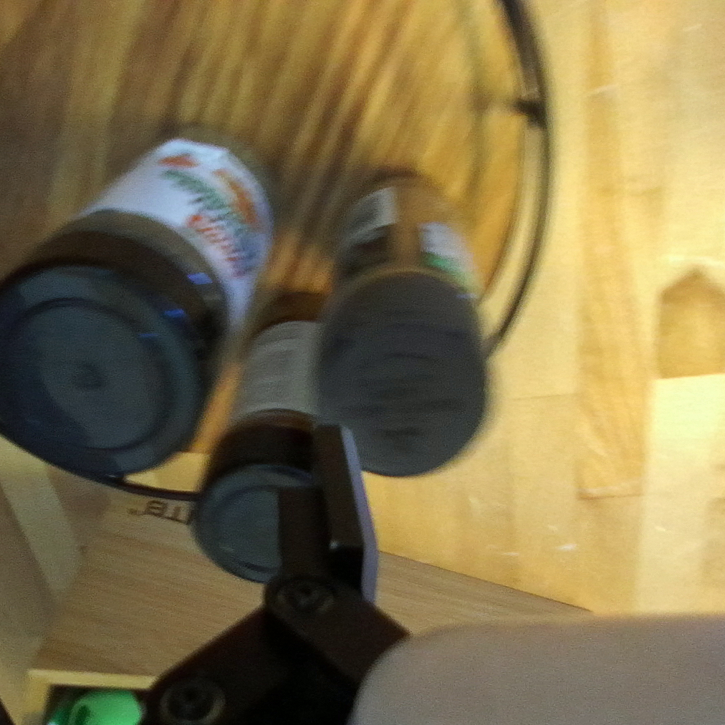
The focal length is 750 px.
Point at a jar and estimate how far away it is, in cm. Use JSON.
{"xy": [106, 323], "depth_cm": 15.7}
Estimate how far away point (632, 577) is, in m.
0.367
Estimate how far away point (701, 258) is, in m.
0.282
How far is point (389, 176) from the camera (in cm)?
25.8
